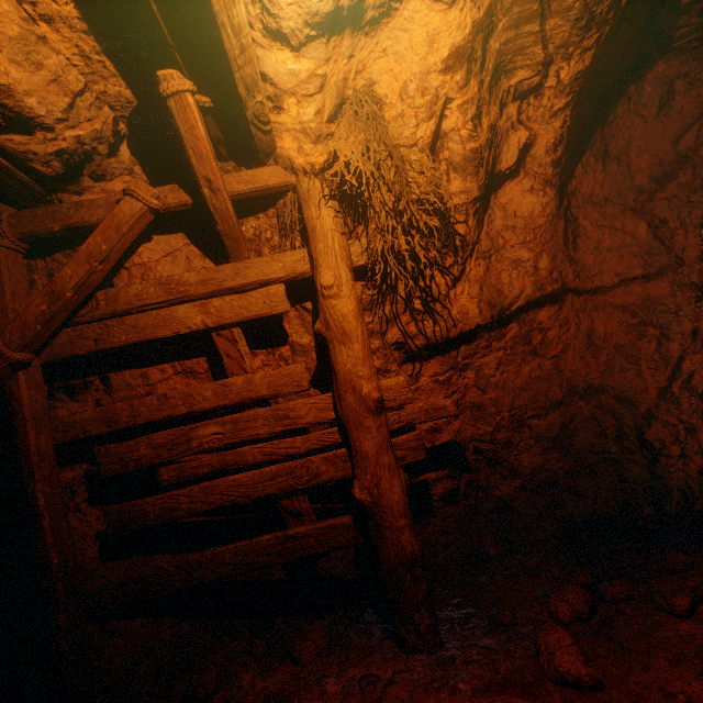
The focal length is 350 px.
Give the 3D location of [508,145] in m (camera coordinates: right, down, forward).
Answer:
(1.47, -1.93, 3.29)

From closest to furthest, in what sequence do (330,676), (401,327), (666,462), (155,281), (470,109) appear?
(330,676) < (470,109) < (155,281) < (401,327) < (666,462)

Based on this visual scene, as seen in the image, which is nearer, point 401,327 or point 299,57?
point 299,57

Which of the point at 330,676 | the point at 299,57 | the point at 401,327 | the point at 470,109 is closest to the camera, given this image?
the point at 299,57

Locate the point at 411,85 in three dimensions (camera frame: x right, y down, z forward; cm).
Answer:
(46, -202, 267)

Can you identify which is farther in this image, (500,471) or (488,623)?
(500,471)

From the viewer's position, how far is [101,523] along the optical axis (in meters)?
3.08

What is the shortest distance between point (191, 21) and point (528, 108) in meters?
2.70

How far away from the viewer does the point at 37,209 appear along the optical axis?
2848 millimetres

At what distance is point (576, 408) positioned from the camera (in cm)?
386

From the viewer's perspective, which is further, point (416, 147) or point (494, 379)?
point (494, 379)

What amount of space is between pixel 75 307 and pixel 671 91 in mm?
5967

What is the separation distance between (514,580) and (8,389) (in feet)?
14.9

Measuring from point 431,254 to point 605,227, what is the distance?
6.84ft

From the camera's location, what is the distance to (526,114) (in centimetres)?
312

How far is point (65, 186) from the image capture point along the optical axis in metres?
2.79

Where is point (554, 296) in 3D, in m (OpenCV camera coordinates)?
(2.07, -0.57, 3.59)

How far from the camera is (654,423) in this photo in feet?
12.4

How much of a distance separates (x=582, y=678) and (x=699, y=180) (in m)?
4.66

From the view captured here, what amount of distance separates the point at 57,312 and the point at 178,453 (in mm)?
1407

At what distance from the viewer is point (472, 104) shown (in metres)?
2.78

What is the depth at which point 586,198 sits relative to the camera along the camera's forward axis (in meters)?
3.73

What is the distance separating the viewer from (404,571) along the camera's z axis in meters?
2.64
